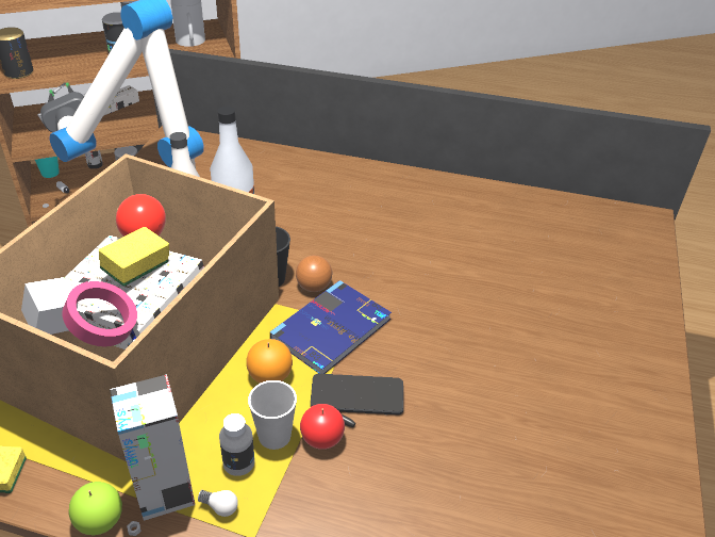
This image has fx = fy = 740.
From the cube near (x=46, y=305) to the bulb near (x=219, y=501) it is 37.5 cm.
From the bottle near (x=236, y=445) to the spot at (x=502, y=378) it is 45.6 cm.
From the spot at (x=464, y=428) to the spot at (x=77, y=106) it is 104.9 cm.
From the spot at (x=202, y=302) to the spot at (x=229, y=492) it is 27.0 cm.
From the spot at (x=330, y=270) to the spot at (x=289, y=393) it is 31.5 cm.
From where the picture was taken, the spot at (x=202, y=302) is about 106.6 cm away.
The image puts the cube near (x=46, y=305) at a depth of 104.3 cm.
Relative to the camera, the spot at (x=289, y=393) sits at a depth of 107.0 cm.
